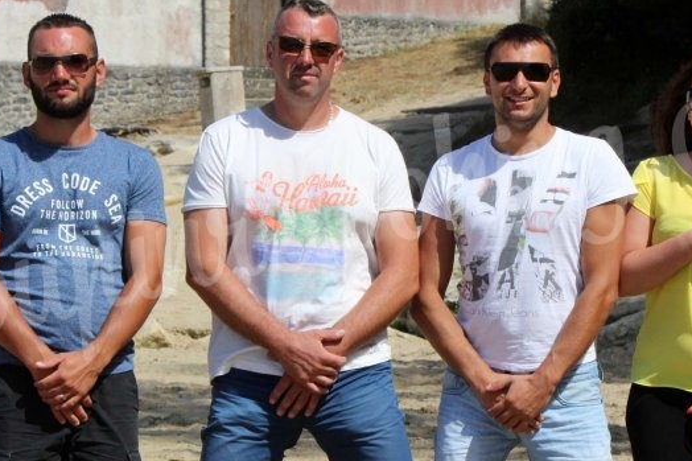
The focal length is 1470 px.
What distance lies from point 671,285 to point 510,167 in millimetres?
695

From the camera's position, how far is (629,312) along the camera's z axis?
34.6 feet

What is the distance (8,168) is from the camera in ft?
16.7

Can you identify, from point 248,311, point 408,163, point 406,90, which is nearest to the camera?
point 248,311

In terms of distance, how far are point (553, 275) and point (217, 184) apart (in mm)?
1211

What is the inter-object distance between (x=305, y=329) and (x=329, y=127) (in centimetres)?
74

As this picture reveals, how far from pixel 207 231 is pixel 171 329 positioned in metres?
6.35

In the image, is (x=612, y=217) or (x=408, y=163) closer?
(x=612, y=217)

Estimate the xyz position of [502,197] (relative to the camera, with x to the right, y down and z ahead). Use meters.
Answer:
(0.55, -0.12, 5.13)

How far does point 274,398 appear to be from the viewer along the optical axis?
5.02m

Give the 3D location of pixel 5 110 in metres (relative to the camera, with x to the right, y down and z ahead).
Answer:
(-5.29, -1.87, 23.00)

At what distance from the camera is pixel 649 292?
5.11 m

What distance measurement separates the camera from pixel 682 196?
16.8ft

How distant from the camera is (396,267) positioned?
5.13m

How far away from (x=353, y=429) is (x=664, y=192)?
1.37 metres

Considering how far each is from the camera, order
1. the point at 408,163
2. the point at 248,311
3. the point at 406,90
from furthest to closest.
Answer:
1. the point at 406,90
2. the point at 408,163
3. the point at 248,311

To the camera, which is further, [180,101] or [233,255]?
[180,101]

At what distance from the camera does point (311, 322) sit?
505cm

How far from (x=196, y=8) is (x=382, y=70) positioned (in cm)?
328

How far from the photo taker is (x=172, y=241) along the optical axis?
14.0 meters

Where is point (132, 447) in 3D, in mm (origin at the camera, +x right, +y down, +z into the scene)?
(-753, 765, 5206)

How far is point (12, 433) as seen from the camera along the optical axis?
5.04m
